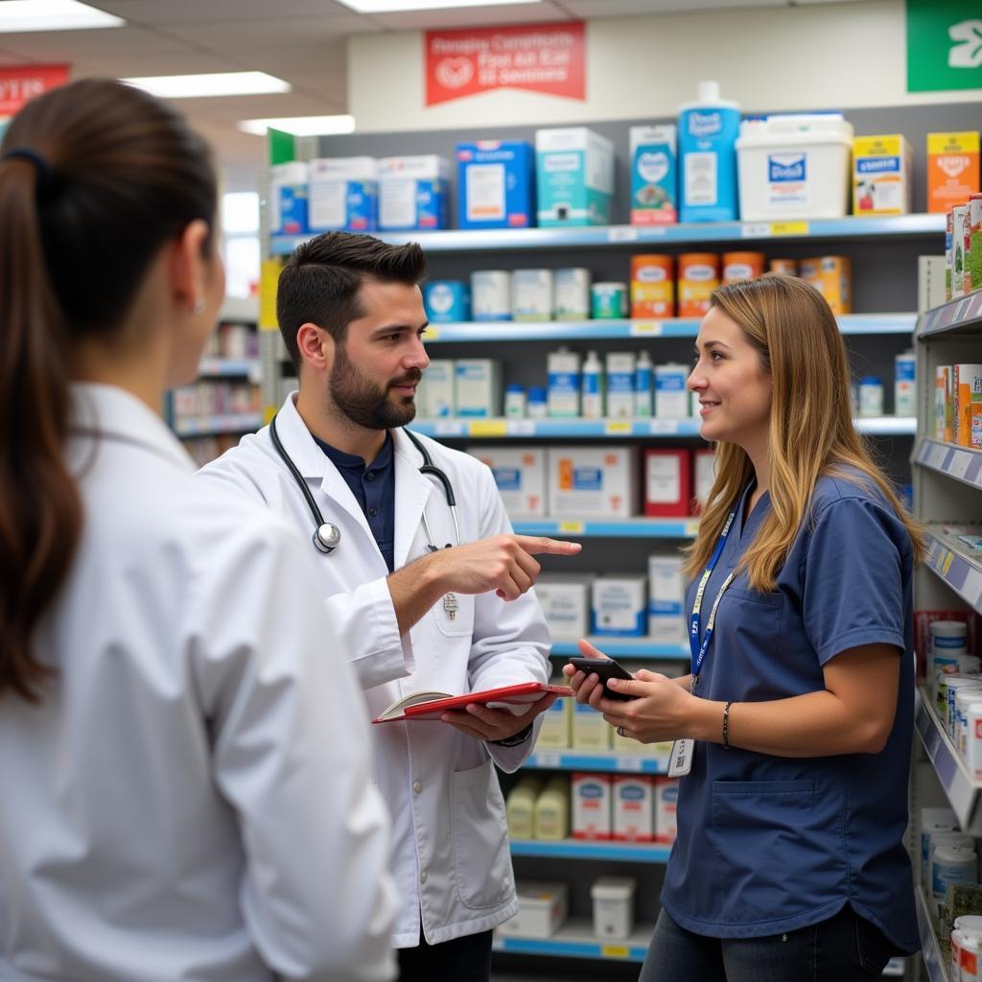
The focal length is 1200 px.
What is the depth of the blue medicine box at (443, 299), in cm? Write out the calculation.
Endpoints: (424, 301), (469, 301)
Actual size ≈ 17.1 cm
Apparent size = 469 - 424 = 45 px
Depth = focal length · actual size / apparent size = 1200 · 17.1 / 45 = 456.0 cm
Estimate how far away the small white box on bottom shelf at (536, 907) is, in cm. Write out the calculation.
Endpoints: (500, 927), (560, 927)
Actual size ≈ 22.2 cm
Apparent size = 560 - 500 = 60 px
Depth = focal length · actual size / apparent size = 1200 · 22.2 / 60 = 444.0 cm
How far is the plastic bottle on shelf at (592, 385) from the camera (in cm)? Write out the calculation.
Endpoints: (592, 350), (592, 419)
Actual size ≈ 25.6 cm
Apparent size = 419 - 350 = 69 px
Depth = focal length · actual size / apparent size = 1200 · 25.6 / 69 = 445.2 cm
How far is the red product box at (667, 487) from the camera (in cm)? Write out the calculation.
Endpoints: (667, 449), (667, 518)
Actual size ≈ 25.6 cm
Apparent size = 518 - 449 = 69 px
Depth = focal length · actual size / apparent size = 1200 · 25.6 / 69 = 445.2 cm
